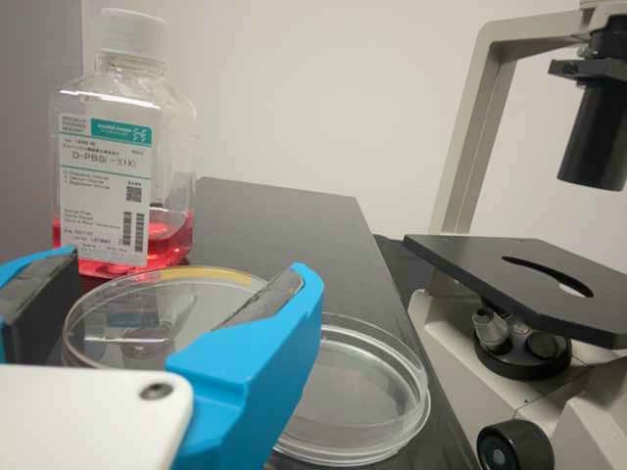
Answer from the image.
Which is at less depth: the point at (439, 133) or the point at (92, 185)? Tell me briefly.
The nearer one is the point at (92, 185).
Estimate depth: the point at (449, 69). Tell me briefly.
Close to 104.3cm.
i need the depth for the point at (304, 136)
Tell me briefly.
It's about 108.6cm away.
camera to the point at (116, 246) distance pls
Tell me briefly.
I'd say 27.4cm.
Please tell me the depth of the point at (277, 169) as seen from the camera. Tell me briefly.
I'd say 111.2cm.
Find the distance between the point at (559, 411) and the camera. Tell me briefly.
About 31.6cm from the camera.
